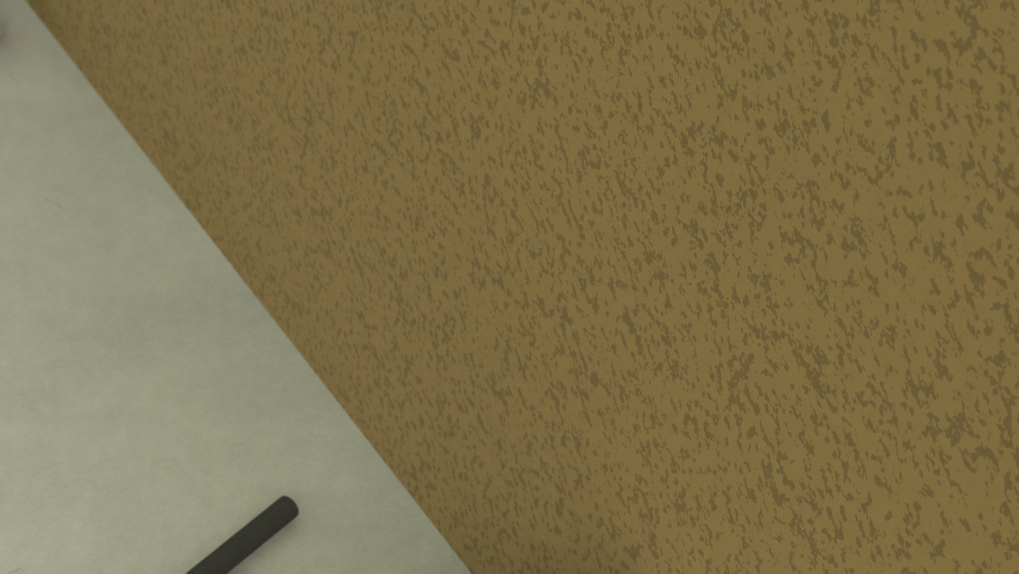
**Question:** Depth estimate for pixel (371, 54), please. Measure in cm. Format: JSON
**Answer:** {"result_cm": 36.3}

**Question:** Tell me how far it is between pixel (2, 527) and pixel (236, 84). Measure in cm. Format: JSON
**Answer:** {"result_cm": 8.4}

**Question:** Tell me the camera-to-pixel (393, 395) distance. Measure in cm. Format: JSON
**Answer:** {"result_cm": 39.3}

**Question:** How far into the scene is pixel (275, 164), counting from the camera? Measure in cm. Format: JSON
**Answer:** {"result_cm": 41.6}

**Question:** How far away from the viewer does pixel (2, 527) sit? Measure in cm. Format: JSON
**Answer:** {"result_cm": 39.2}

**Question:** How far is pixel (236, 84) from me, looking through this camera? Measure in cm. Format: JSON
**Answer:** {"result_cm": 42.4}

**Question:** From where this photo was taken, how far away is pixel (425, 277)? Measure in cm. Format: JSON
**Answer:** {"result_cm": 36.6}

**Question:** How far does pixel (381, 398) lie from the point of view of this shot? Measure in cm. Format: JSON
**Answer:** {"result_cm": 39.8}

